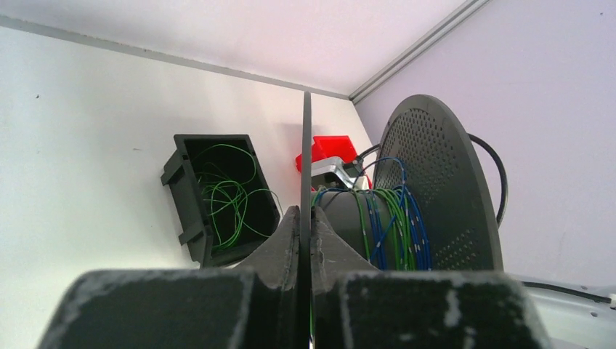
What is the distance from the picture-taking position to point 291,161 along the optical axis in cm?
65.7

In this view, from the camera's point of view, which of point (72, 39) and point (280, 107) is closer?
point (72, 39)

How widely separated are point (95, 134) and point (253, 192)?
22.5cm

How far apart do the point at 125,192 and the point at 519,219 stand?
82.4 centimetres

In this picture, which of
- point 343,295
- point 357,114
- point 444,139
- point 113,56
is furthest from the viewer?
point 357,114

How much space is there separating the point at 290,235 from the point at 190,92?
527mm

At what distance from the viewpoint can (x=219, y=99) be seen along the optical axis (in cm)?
59.8

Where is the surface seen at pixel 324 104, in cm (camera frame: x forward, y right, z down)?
(85.8, 4.0, -19.6)

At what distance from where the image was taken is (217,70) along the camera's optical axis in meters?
0.63

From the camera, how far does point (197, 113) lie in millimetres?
546

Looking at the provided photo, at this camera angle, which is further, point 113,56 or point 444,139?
point 113,56

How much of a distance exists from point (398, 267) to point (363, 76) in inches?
33.62

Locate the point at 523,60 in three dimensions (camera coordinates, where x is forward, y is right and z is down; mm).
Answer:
(719, 497, -267)

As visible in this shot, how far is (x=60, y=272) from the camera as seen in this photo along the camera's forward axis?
329 mm

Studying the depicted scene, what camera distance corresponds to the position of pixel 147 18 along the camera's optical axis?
48.8cm

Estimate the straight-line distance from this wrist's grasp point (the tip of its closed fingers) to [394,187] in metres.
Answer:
0.08

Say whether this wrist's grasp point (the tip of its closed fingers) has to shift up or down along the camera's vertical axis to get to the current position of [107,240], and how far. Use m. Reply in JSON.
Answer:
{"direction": "down", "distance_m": 0.060}

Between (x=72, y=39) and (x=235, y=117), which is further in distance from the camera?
(x=235, y=117)

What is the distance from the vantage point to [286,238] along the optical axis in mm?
101

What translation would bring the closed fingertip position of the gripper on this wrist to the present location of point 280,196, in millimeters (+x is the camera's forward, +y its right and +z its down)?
(440, -54, 22)

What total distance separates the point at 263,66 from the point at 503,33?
0.58 meters

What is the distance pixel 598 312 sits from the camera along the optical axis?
33.3cm

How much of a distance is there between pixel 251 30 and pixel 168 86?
0.624 feet

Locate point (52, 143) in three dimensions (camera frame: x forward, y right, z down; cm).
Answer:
(37.7, -31.4, -3.9)

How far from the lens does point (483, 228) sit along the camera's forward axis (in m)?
0.11

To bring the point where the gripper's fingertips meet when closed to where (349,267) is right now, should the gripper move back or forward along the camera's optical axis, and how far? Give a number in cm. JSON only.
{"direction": "back", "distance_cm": 7.1}

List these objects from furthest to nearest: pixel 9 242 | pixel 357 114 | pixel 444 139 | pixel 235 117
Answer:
1. pixel 357 114
2. pixel 235 117
3. pixel 9 242
4. pixel 444 139
